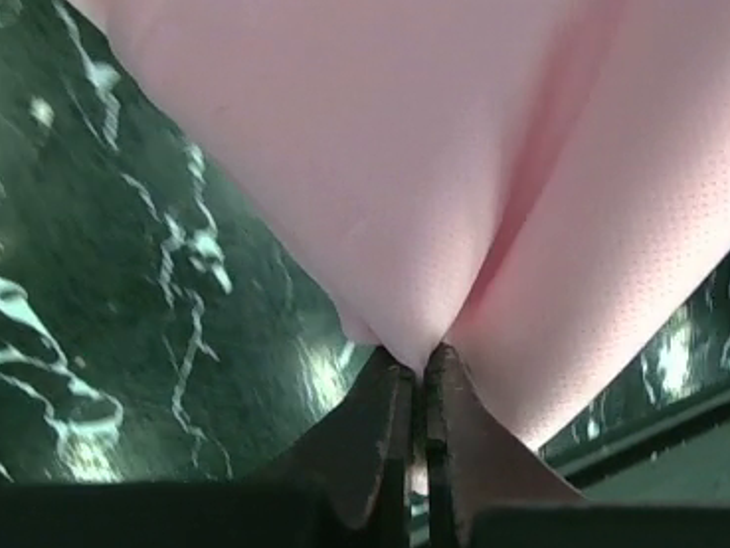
- estimated 3D distance, the spot at (705, 163) to the spot at (392, 297) (centimeters): 5.8
- the spot at (16, 541) camera depth (centimeters): 3.4
- depth order the spot at (305, 279) vs the spot at (705, 163) - farther: spot at (305, 279)
- viewer distance to the spot at (68, 2) (centimeters): 22.9
